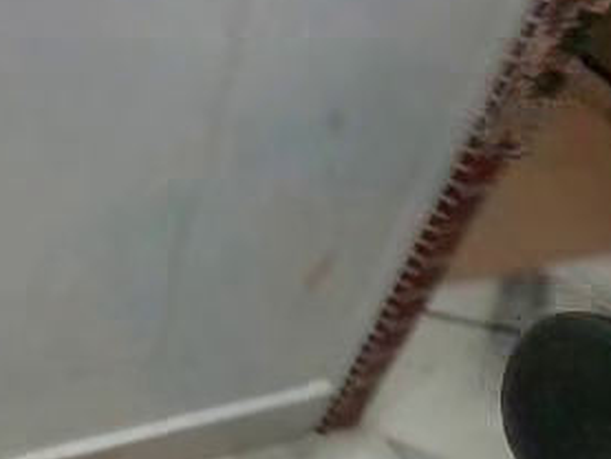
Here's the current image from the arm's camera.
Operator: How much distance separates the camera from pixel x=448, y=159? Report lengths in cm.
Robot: 95.1 centimeters
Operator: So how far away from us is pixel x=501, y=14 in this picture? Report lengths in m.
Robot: 0.868 meters
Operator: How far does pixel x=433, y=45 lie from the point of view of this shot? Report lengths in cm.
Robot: 84.4 centimeters
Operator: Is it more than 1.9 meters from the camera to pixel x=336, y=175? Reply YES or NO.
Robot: NO
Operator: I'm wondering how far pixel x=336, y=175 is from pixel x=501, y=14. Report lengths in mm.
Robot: 210 millimeters
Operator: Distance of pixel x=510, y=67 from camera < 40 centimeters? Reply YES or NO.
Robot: NO
